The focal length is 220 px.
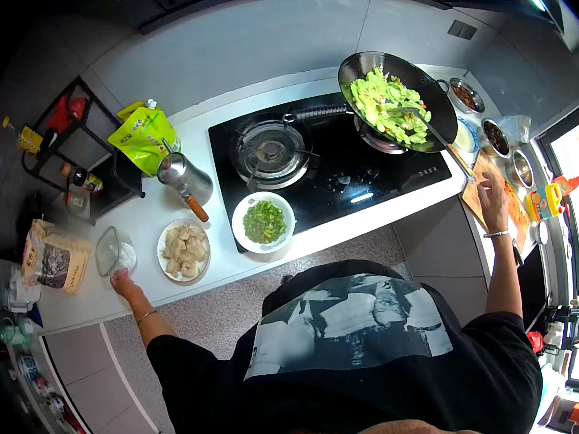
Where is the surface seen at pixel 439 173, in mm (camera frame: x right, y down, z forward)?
(518, -160, 639)

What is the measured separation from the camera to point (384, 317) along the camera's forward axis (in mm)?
205

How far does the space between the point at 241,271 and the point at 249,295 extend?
2.817 ft

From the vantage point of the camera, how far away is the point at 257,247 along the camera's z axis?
1.756 ft

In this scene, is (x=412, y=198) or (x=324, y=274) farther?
(x=412, y=198)

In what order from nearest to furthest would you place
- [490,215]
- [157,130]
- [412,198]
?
[490,215], [157,130], [412,198]

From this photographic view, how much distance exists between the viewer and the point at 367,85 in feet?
1.874

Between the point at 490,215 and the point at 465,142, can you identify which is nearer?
the point at 490,215

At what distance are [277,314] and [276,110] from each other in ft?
2.052

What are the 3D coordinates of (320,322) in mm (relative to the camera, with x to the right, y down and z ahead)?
(36, 126, 242)

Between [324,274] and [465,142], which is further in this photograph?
[465,142]

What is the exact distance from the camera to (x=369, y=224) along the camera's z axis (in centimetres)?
60.8

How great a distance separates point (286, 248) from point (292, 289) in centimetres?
17.6

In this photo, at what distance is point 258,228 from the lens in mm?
559

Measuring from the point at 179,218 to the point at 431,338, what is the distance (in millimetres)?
641

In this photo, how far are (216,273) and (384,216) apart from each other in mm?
504

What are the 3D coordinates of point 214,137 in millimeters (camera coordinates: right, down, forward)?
(-252, -265, 679)

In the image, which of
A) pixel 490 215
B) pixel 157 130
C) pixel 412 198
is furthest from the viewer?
pixel 412 198

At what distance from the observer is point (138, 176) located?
62.4 centimetres

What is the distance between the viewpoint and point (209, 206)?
1.990 ft

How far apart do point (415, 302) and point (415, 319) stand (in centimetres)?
2.7

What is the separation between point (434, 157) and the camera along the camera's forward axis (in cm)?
66.9

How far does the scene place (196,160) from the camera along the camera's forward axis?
68.1 centimetres
